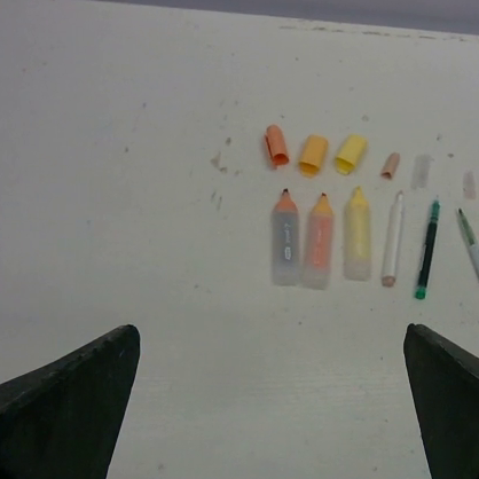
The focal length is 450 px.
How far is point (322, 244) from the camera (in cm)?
43.7
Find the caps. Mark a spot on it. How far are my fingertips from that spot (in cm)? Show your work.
Where the fingertips would meet: pixel (278, 334), depth ≈ 14.8 cm
Caps: pixel (313, 155), depth ≈ 47.3 cm
Forward = object depth - fingertip depth = 47.3 - 14.8 = 32.5 cm
Right of the fingertips ≈ 1.9 cm
Down from the fingertips ≈ -13.5 cm
Straight-line distance = √(forward² + right² + down²) = √(32.5² + 1.9² + (-13.5)²) = 35.2 cm
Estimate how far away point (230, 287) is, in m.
0.420
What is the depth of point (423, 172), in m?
0.502
